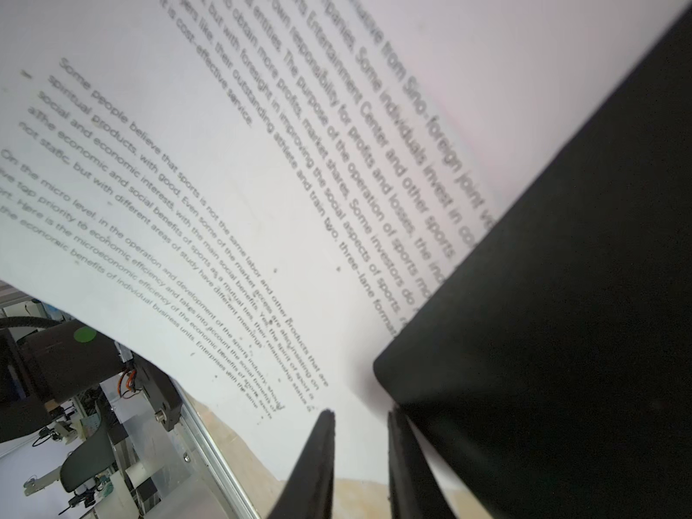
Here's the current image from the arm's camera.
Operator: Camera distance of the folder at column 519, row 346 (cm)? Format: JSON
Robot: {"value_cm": 5.9}
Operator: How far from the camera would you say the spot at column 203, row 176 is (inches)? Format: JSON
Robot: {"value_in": 3.9}
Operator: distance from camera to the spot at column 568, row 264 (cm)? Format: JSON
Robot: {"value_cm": 5.0}
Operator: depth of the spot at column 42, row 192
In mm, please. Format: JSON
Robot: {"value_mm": 120}
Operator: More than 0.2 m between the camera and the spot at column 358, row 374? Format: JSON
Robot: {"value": false}
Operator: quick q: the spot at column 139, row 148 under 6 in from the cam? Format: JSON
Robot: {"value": true}
